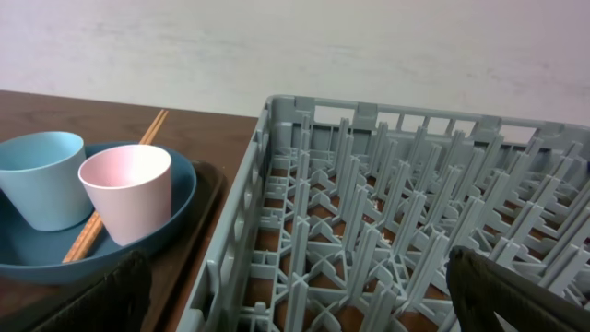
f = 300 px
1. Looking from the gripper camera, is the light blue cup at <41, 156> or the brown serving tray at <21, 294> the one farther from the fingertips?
The light blue cup
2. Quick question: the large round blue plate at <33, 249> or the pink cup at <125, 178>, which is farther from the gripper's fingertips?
The large round blue plate
